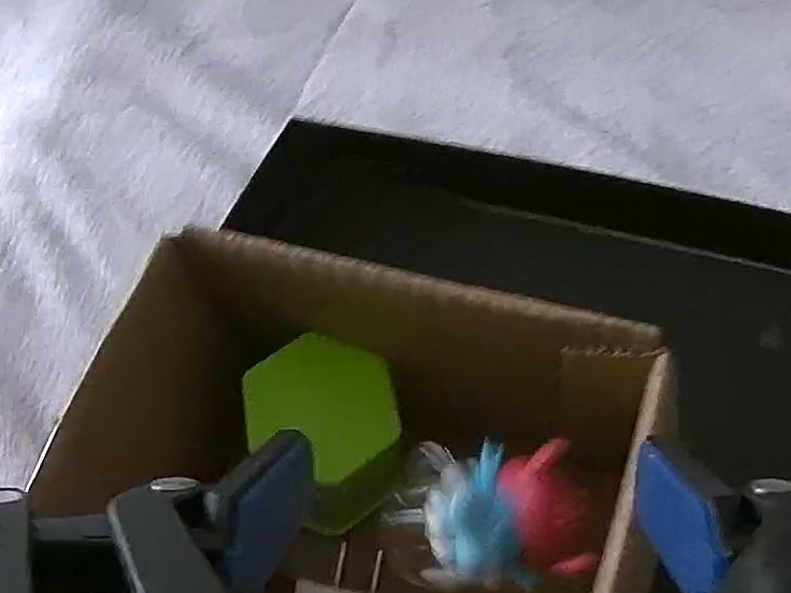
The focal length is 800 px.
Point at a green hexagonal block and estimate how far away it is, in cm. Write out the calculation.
Position in the image: (320, 388)
Edge pixels: (278, 352), (385, 494)
Size in the image = √((385 - 278)² + (494 - 352)²) = 178 px
True size ≈ 5.5 cm
Depth = focal length × true size / size in the image = 800 × 5.5 / 178 = 24.7 cm
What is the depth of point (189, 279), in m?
0.234
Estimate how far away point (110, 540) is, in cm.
8.3
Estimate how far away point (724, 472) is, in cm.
26.4
